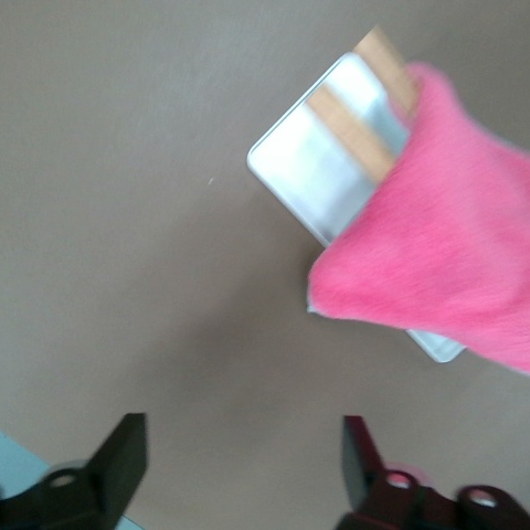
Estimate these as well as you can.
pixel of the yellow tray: Can't see any yellow tray
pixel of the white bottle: Not in the image
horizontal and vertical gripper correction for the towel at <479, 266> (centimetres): 11.0 to the right and 6.0 up
